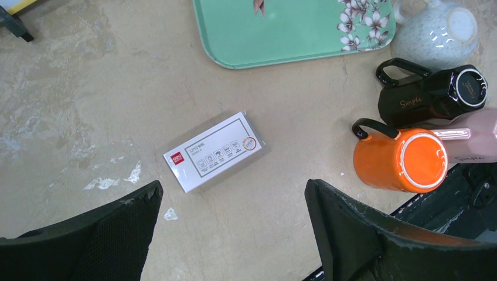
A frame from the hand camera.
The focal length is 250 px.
Which direction, right or left, gets the pink mug at <477, 137> over to the white box at <214, 151>?
Left

With the wrist camera held in place, toward which side should the orange mug at <401, 161> be moved to centre it horizontally in the image?
Left

Direction check: does moving the white box at <214, 151> to the black mug at <431, 96> mean going left or right in the image?
Right

Relative position in the image: is the pale speckled mug at <436, 32> right or left of the white box at <214, 151>?
Right

Looking from the pale speckled mug at <436, 32> in the image, is the pink mug at <477, 137> up or down?
Down

